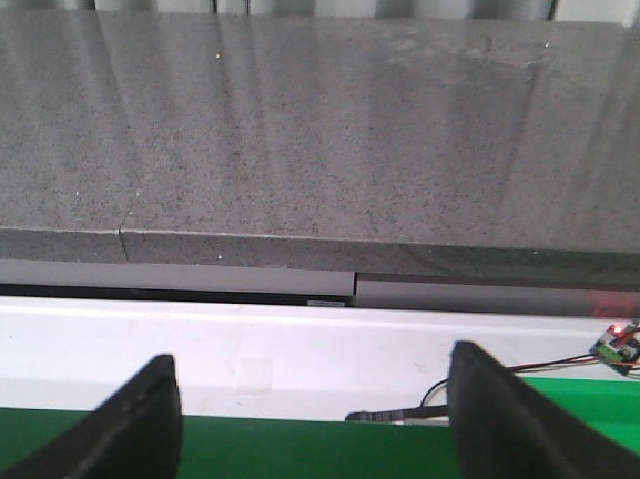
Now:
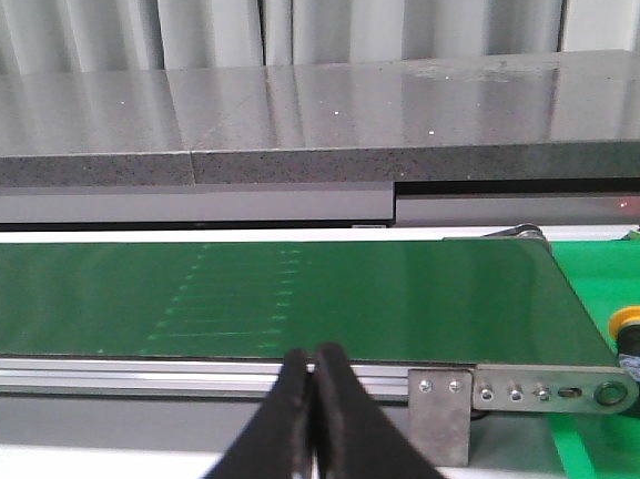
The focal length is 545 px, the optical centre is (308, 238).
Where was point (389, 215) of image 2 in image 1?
[349, 293]
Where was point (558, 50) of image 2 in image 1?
[551, 16]
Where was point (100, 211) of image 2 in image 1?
[18, 275]
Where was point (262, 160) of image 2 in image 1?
[205, 244]
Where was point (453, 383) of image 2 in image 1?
out of view
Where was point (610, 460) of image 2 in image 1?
out of view
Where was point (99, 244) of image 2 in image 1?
[7, 412]
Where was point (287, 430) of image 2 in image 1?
on the gripper
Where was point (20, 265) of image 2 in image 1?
out of view
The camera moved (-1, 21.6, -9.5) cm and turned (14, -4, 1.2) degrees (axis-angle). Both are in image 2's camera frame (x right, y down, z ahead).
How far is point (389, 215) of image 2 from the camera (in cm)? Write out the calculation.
Same point in image 1: (349, 293)
Lens distortion: small
Without the rotation = (349, 293) rotated by (-14, 4, -1.2) degrees = (394, 434)
Shift in y = 434 − 215 = 219 px
Pixels from centre = 434 − 238 = 196 px
Depth = (focal length × move down − pixels from centre × move ahead) ÷ shift = (545 × 21.6 − 196 × (-9.5)) ÷ 219 = (11772 − (-1862)) ÷ 219 = 13634 ÷ 219 = 62.3 cm
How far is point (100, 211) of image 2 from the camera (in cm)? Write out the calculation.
Same point in image 1: (18, 275)
Lens distortion: small
Without the rotation = (18, 275) rotated by (-14, 4, -1.2) degrees = (55, 416)
Shift in y = 416 − 211 = 205 px
Pixels from centre = 416 − 238 = 178 px
Depth = (focal length × move down − pixels from centre × move ahead) ÷ shift = (545 × 21.6 − 178 × (-9.5)) ÷ 205 = (11772 − (-1691)) ÷ 205 = 13463 ÷ 205 = 65.7 cm
